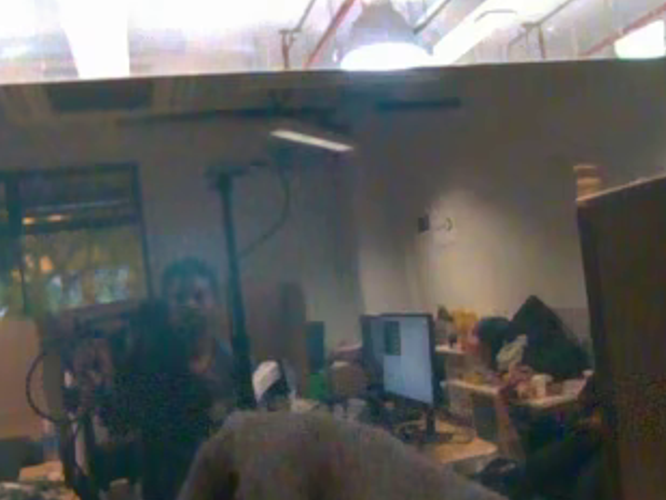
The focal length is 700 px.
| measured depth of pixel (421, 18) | 62.3 in |
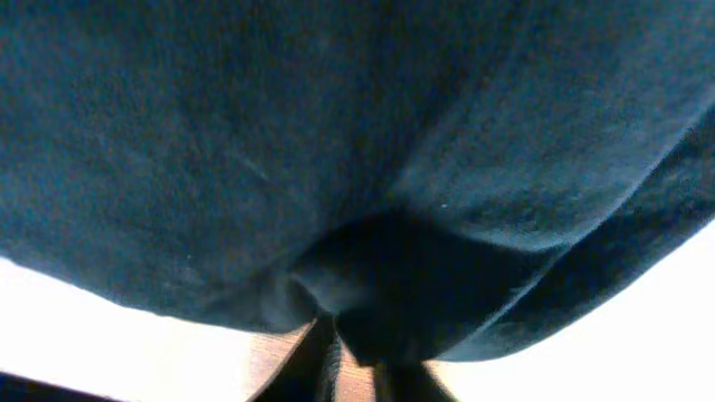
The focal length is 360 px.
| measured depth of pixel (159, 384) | 8.0 in |
